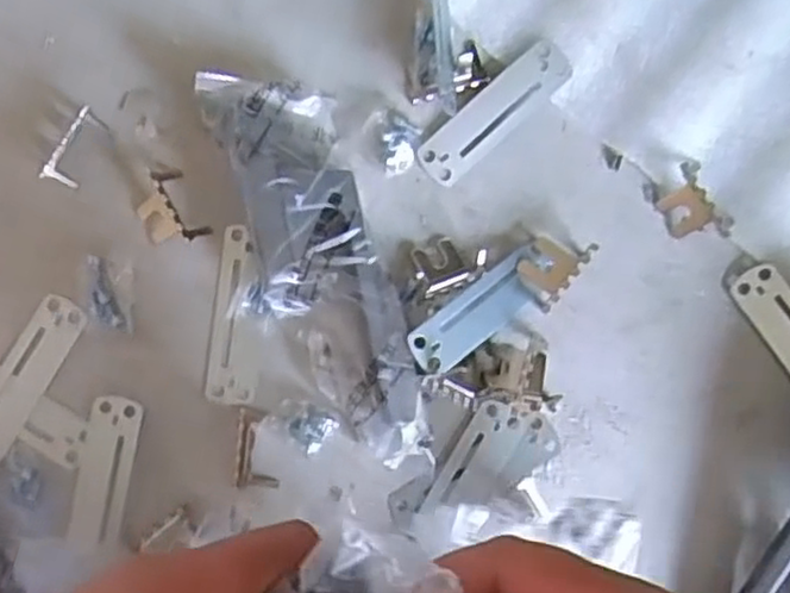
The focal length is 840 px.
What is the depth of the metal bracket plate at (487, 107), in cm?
45.6
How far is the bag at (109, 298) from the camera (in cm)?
45.0
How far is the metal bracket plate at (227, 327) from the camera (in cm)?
45.3
